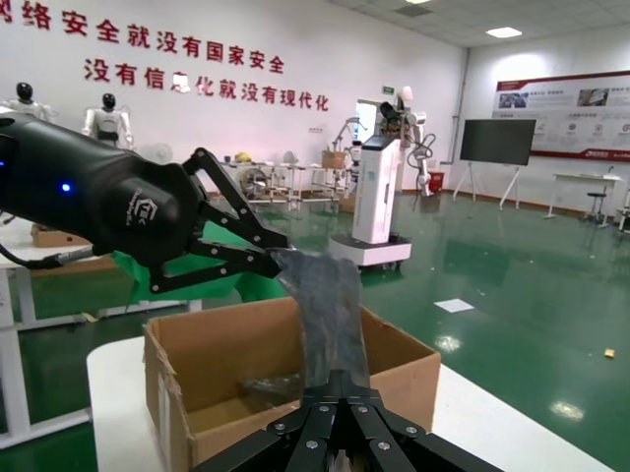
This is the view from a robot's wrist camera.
depth from camera for the spot at <15, 80>
Measure in m. Digits only.
Answer: 4.38
What's the camera's distance to the spot at <297, 170>? Measure in m. Digits only.
Answer: 5.99
How far does the camera sit from the spot at <483, 40>? Measure in m. Digits only.
Answer: 6.53
Let me know whether the spot at <62, 95> is farther from the camera than 1.9 m.
Answer: Yes
Could you estimate how far the spot at <393, 135> is from the camera? Measure in m. Digits only.
Answer: 3.30
What's the distance to the spot at <283, 365> from the camera position? Measure in m. Digits only.
Answer: 0.65
Say whether the spot at <169, 84> is located less than 10 m from the camera that shot this.
Answer: Yes
